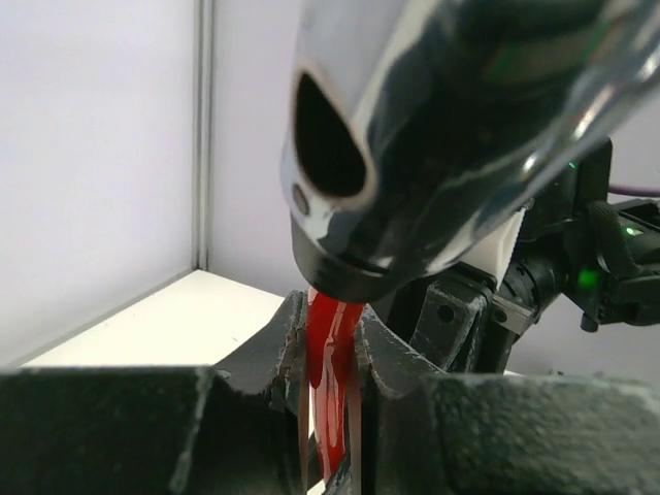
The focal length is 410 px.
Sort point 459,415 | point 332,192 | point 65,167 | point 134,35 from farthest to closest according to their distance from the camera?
point 134,35 → point 65,167 → point 332,192 → point 459,415

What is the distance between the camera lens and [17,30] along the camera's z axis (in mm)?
462

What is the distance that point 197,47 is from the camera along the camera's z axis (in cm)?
72.0

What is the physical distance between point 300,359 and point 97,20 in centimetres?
63.8

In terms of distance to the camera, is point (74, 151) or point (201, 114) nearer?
point (74, 151)

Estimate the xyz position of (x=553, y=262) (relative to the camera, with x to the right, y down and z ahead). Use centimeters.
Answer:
(13.6, 0.7, 24.6)

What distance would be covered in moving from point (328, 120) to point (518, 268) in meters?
0.200

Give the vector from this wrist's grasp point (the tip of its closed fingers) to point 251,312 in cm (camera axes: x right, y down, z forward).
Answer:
(-14.3, 9.2, 57.8)

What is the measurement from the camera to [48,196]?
54.5cm

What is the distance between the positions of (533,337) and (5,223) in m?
0.802

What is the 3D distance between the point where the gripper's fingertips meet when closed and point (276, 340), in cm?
5.6

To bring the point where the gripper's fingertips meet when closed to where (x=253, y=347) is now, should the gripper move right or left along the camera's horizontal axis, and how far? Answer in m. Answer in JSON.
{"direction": "left", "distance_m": 0.017}

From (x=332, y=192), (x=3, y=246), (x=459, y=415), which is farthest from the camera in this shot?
(x=3, y=246)

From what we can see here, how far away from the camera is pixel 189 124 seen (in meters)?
0.763

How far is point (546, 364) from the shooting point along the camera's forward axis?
698mm

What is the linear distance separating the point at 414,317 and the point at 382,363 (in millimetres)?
119

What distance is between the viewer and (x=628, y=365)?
648mm

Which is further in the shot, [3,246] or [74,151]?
[74,151]

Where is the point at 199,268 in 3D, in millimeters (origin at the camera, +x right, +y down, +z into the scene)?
(-286, 37, 884)

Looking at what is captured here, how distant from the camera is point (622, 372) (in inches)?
25.85

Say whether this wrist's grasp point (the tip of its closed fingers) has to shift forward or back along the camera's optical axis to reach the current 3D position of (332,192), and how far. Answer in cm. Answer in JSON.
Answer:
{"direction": "back", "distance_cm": 7.9}

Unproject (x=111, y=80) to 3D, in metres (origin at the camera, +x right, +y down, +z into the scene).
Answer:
(-0.321, -0.250, 0.587)

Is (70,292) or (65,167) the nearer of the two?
(65,167)

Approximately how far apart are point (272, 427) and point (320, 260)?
0.033 m

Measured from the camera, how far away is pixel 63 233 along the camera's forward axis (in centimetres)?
57.8

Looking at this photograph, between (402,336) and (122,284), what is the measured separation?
65.0 centimetres

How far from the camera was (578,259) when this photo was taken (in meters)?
0.248
